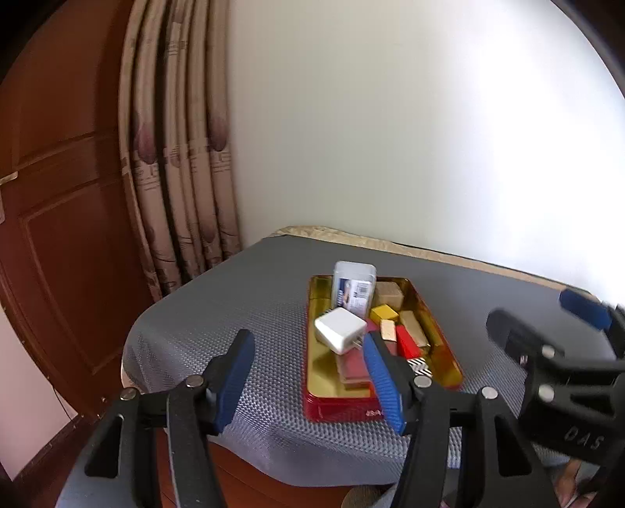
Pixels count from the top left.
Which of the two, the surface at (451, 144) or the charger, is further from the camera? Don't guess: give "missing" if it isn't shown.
Looks like the surface at (451, 144).
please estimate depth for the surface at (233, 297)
43 cm.
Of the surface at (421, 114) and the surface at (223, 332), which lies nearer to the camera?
the surface at (223, 332)
